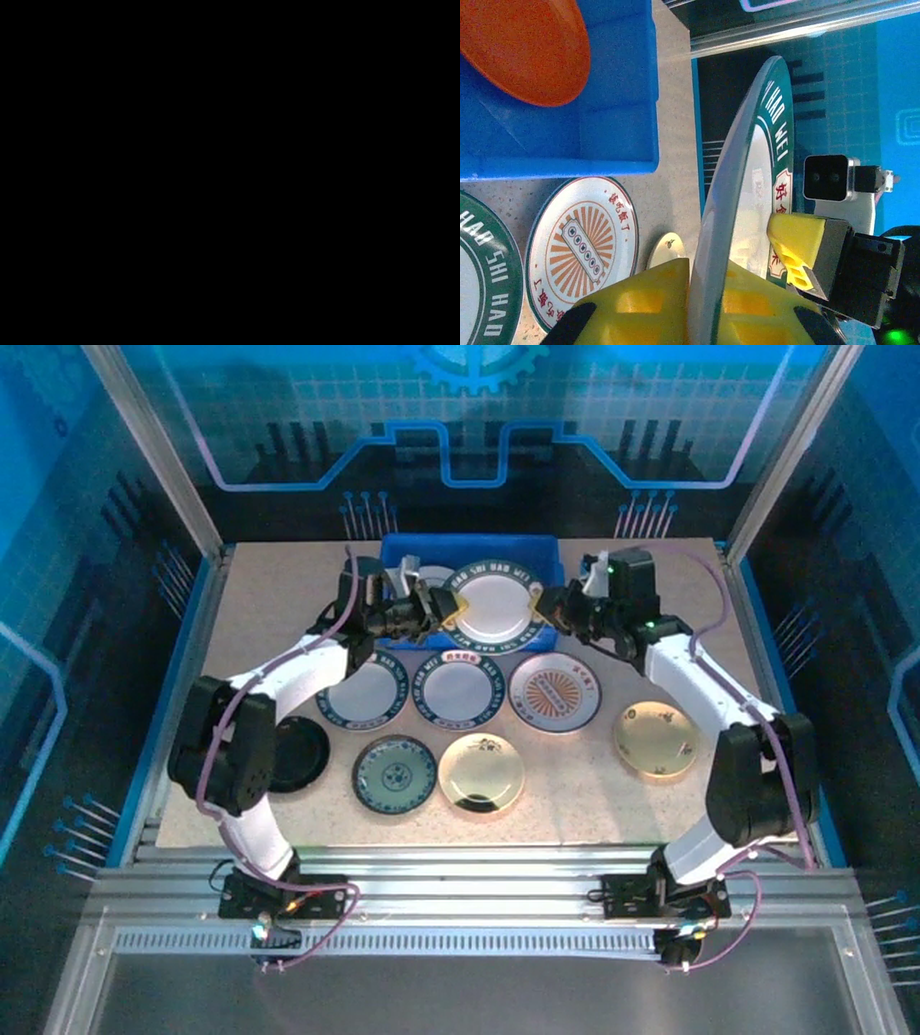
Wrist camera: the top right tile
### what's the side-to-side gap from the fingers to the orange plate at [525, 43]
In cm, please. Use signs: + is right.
-15.4

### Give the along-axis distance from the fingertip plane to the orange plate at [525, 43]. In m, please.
0.206

